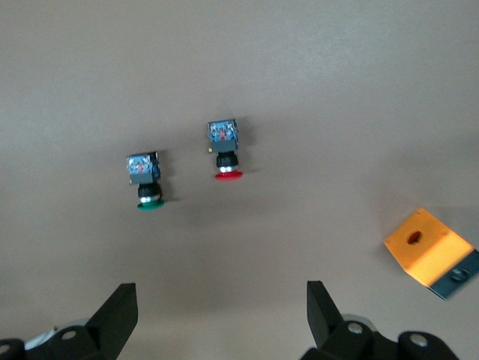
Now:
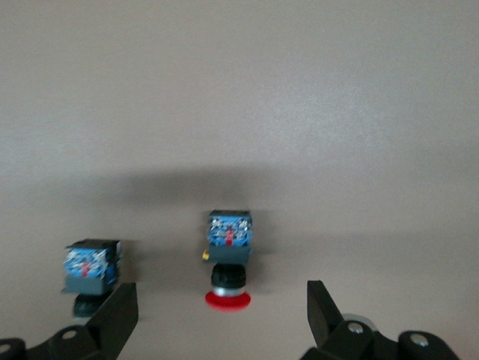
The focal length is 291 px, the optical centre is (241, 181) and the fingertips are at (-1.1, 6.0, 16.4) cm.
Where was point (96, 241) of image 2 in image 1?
[143, 153]
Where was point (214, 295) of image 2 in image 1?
[219, 172]
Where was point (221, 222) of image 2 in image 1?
[215, 126]
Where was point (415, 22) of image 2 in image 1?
out of view
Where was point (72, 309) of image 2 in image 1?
[137, 194]
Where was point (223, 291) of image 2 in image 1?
[224, 168]
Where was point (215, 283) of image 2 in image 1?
[219, 164]
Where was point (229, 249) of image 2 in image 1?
[223, 142]
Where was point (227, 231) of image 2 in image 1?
[220, 131]
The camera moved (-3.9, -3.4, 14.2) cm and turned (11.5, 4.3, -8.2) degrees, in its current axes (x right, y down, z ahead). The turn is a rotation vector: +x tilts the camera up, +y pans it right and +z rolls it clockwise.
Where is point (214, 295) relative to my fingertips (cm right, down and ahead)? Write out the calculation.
Match in image 1: (219, 172)
Lens distortion: small
Corrected for the turn = (219, 172) rotated by (-11.5, -4.3, 8.2) degrees = (194, 226)
Shift in y = 226 − 295 = -69 px
Pixels from centre = 226 − 181 = 45 px
Depth = (focal length × move down − pixels from centre × move ahead) / shift = (291 × (-3.4) − 45 × 14.2) / (-69) = (-989.4 − 639) / (-69) = -1628.4 / (-69) = 23.6 cm
Right of the camera = (x − centre x) × depth / focal length = (214 − 241) × 23.6 / 291 = -2.2 cm
Down from the camera = (y − centre y) × depth / focal length = (295 − 181) × 23.6 / 291 = 9.2 cm
Offset = (right, down, depth) − fingertips = (-2.2, 9.2, 23.6) − (-1.1, 6.0, 16.4) = (-1.1, 3.2, 7.2) cm
Would the fingertips close on that exact spot? no
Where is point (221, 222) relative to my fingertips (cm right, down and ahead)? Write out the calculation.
Match in image 1: (215, 126)
Lens distortion: small
Corrected for the turn = (215, 126) rotated by (-11.5, -4.3, 8.2) degrees = (197, 180)
Shift in y = 180 − 222 = -42 px
Pixels from centre = 180 − 181 = -1 px
Depth = (focal length × move down − pixels from centre × move ahead) / shift = (291 × (-3.4) − (-1) × 14.2) / (-42) = (-989.4 − (-14.2)) / (-42) = -975.2 / (-42) = 23.2 cm
Right of the camera = (x − centre x) × depth / focal length = (221 − 241) × 23.2 / 291 = -1.6 cm
Down from the camera = (y − centre y) × depth / focal length = (222 − 181) × 23.2 / 291 = 3.3 cm
Offset = (right, down, depth) − fingertips = (-1.6, 3.3, 23.2) − (-1.1, 6.0, 16.4) = (-0.5, -2.7, 6.8) cm
Would the fingertips close on that exact spot? no
